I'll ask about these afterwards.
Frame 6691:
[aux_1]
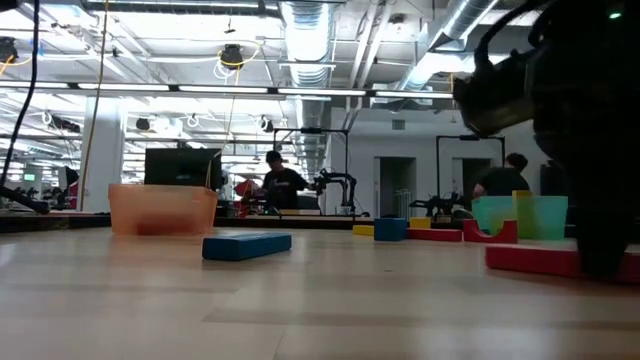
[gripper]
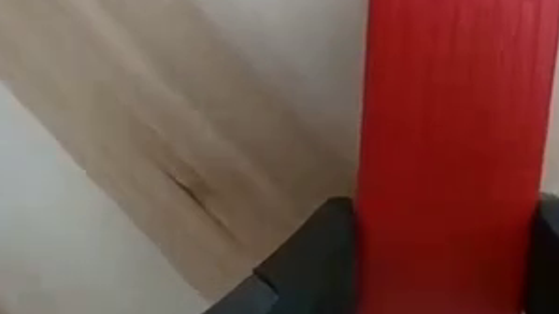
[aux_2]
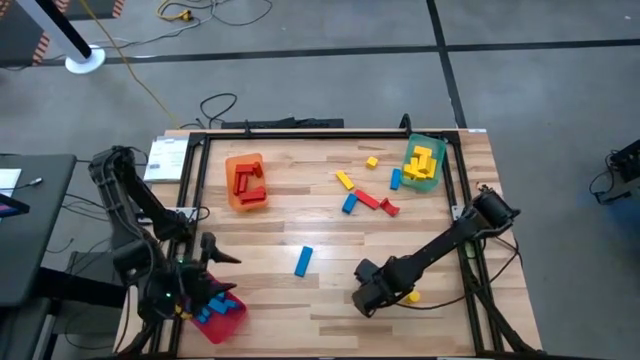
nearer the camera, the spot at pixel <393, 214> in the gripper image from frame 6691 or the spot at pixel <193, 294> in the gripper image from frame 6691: The spot at pixel <393, 214> in the gripper image from frame 6691
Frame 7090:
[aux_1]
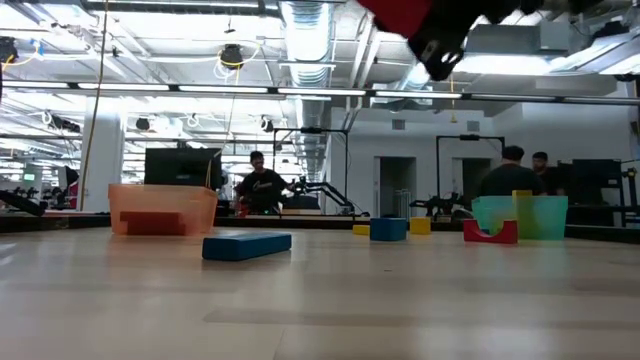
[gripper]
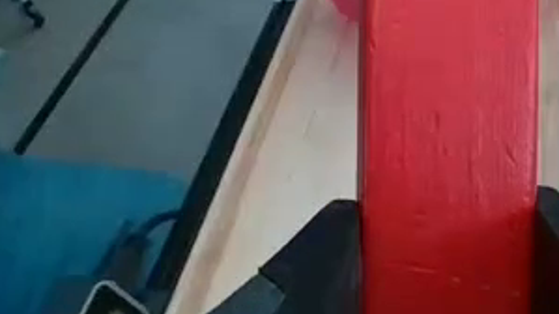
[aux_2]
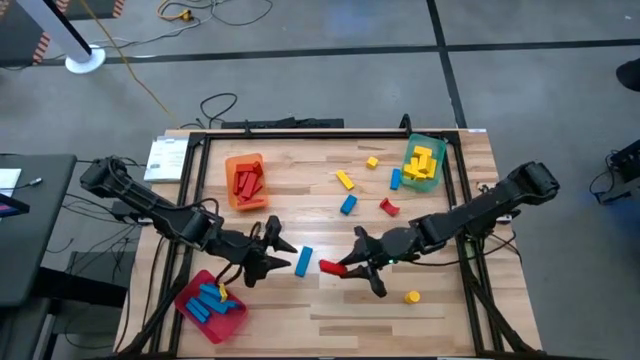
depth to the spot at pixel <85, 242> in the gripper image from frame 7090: 77.2 centimetres
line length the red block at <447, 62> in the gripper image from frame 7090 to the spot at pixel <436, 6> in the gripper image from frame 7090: 0.9 centimetres
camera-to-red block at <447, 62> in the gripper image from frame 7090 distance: 9.1 centimetres
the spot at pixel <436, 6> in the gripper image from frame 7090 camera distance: 9.1 centimetres
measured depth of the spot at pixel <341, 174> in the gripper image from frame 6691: 10.3 centimetres
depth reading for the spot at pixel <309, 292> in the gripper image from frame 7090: 7.1 centimetres
